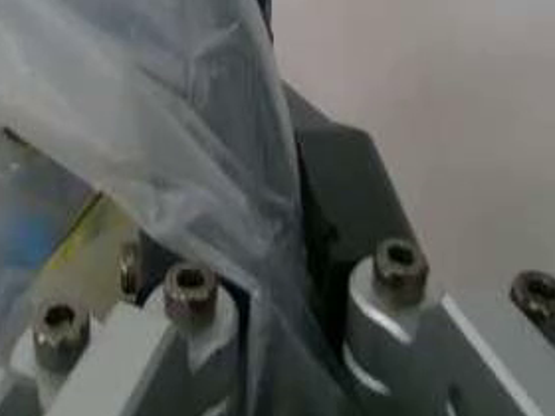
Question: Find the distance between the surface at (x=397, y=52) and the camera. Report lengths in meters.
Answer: Approx. 0.417 m.

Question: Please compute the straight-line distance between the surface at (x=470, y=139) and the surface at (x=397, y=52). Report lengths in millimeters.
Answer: Approx. 65 mm.

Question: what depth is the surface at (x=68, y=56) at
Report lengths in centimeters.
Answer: Approx. 10.8 cm.

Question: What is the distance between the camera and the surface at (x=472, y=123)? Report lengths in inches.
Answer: Approx. 17.0 in.

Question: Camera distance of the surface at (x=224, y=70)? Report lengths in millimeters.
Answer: Approx. 114 mm.

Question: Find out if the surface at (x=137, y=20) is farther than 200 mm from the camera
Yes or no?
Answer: No.

